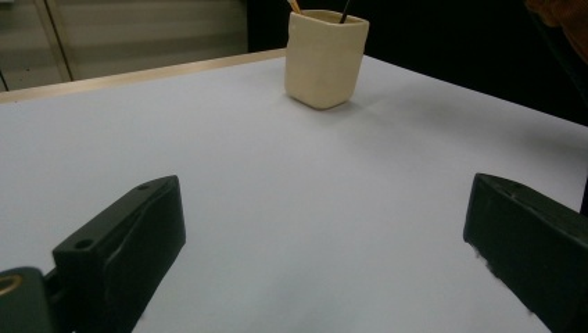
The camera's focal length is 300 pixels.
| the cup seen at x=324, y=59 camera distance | 36.5 centimeters |
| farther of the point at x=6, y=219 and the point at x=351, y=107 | the point at x=351, y=107 |
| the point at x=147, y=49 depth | 142.3 centimeters |
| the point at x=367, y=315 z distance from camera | 18.1 centimeters |
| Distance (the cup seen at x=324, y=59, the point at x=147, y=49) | 135.7 centimeters |
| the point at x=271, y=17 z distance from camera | 127.6 centimeters |
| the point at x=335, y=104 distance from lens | 41.9 centimeters |
